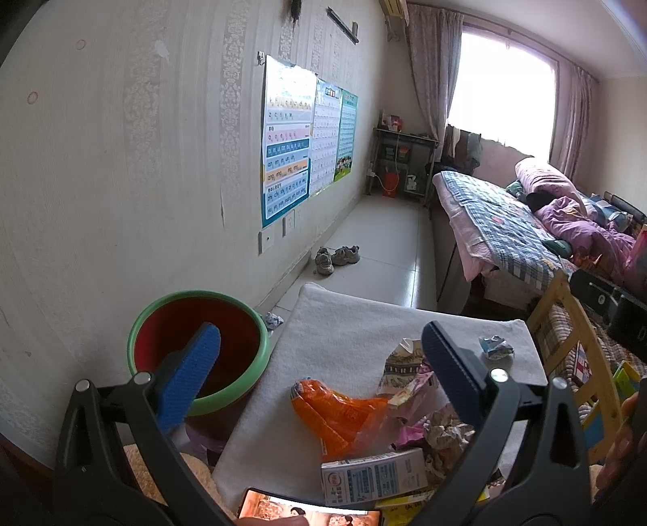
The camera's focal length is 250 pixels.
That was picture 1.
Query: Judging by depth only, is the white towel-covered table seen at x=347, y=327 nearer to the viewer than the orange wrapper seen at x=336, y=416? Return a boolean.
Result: False
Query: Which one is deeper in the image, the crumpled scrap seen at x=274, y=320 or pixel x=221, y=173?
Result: crumpled scrap seen at x=274, y=320
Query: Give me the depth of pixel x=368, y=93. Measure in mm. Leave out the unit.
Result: 1749
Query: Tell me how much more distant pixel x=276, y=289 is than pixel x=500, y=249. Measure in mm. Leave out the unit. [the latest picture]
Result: 433
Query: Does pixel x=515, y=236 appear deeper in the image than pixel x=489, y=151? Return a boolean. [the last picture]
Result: False
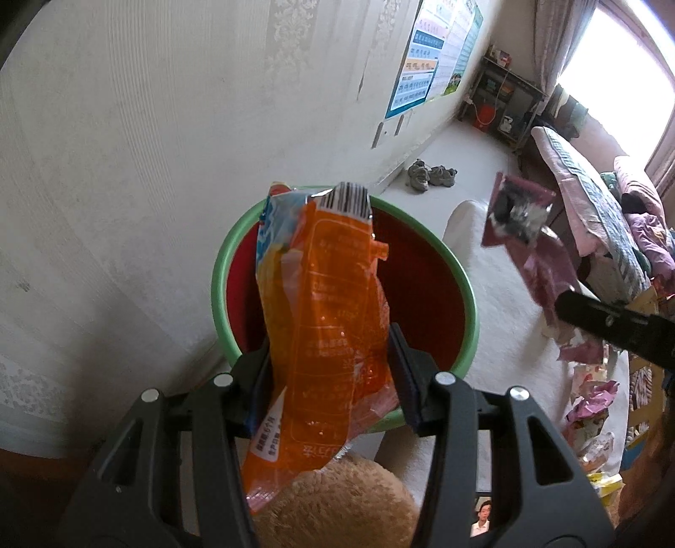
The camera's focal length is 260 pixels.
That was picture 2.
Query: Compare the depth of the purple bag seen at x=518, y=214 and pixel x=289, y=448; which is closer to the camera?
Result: pixel x=289, y=448
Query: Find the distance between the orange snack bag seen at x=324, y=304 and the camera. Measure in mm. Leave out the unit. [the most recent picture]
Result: 77
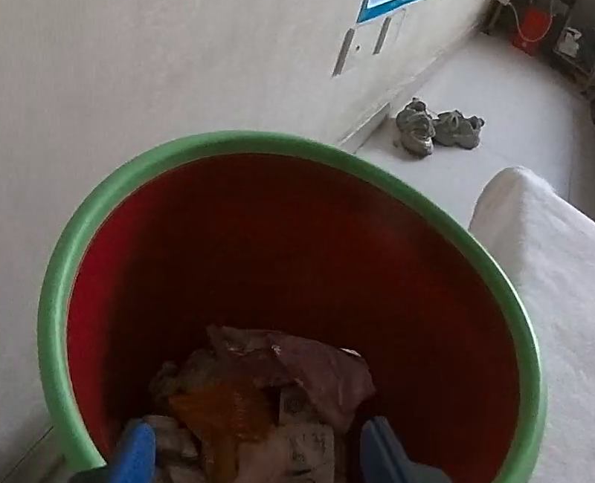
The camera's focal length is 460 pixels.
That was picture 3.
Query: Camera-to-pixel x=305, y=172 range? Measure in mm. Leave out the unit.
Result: 282
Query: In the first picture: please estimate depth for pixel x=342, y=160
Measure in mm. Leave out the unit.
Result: 1541
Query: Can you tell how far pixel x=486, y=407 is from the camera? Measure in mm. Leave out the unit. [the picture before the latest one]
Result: 62
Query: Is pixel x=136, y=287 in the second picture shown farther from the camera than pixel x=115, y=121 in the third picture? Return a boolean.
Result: False
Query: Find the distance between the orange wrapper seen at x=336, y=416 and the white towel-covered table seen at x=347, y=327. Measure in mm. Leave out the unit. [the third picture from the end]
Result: 189
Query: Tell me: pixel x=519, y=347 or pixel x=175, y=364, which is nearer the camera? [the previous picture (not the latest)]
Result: pixel x=519, y=347
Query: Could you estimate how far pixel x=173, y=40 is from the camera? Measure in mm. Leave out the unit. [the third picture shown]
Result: 336
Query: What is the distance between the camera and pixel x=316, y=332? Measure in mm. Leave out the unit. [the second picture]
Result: 75
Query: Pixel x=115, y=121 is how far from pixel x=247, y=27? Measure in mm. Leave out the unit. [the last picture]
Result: 173
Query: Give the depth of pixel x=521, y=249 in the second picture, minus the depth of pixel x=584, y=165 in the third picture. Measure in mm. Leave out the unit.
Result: -1366
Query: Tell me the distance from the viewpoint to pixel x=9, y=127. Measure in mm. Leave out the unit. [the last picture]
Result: 239
